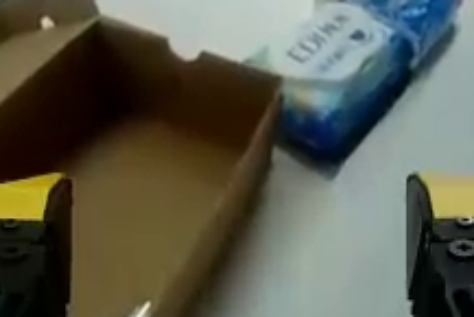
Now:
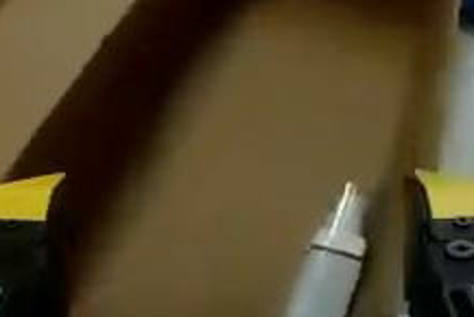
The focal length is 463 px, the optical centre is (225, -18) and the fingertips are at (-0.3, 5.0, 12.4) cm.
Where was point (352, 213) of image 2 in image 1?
out of view
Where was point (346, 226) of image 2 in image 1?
out of view
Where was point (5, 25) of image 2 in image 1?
out of view
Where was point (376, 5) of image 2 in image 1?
[212, 143]
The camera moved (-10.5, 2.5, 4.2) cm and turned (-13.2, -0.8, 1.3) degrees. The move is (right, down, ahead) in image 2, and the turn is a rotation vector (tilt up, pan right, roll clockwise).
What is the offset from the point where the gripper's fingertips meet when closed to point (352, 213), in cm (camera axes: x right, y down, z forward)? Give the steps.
Same point in image 1: out of view, so can't triangulate
Depth ≈ 20.7 cm
Right of the camera ≈ 6.5 cm
Down from the camera ≈ 11.7 cm
From the fingertips = (right, down, depth) - fingertips = (6.5, 11.7, 20.7) - (-0.3, 5.0, 12.4) = (6.8, 6.7, 8.3) cm
Between the fingers? no
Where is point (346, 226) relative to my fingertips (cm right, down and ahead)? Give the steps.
Same point in image 1: out of view, so can't triangulate
Depth ≈ 19.8 cm
Right of the camera ≈ 5.9 cm
Down from the camera ≈ 11.9 cm
From the fingertips = (right, down, depth) - fingertips = (5.9, 11.9, 19.8) - (-0.3, 5.0, 12.4) = (6.2, 6.9, 7.4) cm
Between the fingers? no
